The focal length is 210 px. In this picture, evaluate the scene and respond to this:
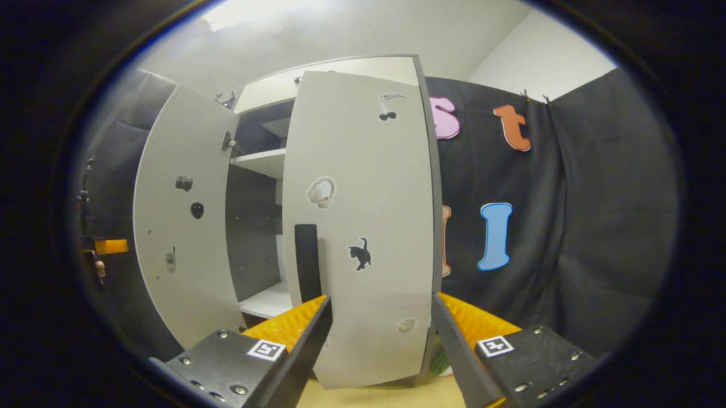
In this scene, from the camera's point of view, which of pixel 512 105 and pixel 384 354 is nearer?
pixel 384 354

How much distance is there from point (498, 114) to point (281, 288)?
4.058 feet

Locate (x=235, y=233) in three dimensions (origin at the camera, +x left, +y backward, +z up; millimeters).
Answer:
(361, -477, -88)

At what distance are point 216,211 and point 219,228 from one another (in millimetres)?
50

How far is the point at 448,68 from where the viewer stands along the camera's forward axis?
169.5 centimetres

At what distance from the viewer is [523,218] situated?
0.663 meters

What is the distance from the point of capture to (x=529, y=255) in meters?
0.646

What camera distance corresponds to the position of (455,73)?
1.767 meters

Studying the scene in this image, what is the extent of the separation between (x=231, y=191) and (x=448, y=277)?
0.827 meters

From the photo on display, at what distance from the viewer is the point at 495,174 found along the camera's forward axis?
686 millimetres

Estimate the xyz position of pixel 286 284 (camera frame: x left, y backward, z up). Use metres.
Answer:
(0.292, -0.655, -0.331)

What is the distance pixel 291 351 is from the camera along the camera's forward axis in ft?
0.231

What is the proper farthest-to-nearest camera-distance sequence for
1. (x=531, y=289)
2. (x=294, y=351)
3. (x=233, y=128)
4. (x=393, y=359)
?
(x=531, y=289) → (x=233, y=128) → (x=393, y=359) → (x=294, y=351)

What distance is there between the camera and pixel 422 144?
0.364 meters

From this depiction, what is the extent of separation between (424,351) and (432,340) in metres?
0.039

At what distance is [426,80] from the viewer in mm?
741

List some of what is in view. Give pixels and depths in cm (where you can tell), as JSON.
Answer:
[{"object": "white shelves", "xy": [262, 162], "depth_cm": 50.3}, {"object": "dark handle", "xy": [307, 253]}]

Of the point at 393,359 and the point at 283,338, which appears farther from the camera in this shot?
the point at 393,359
